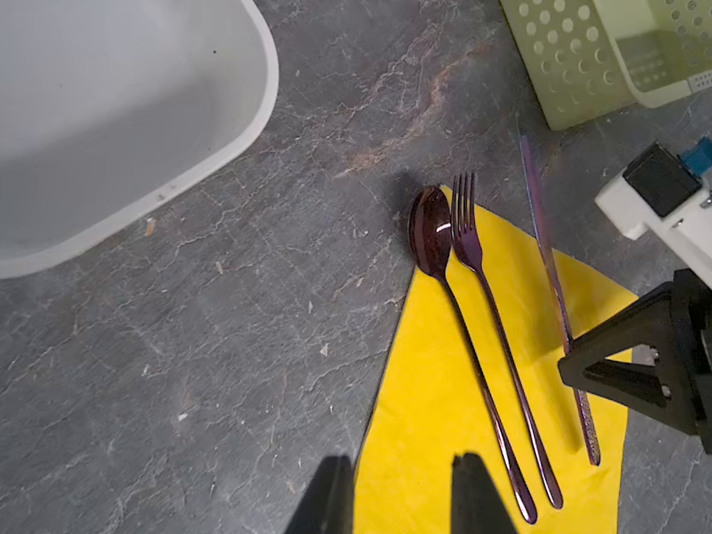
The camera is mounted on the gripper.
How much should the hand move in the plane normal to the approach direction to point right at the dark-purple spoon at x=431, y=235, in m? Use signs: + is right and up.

(0.022, -0.066)

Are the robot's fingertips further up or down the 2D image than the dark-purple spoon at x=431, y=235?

down

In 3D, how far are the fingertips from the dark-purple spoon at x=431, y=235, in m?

0.215

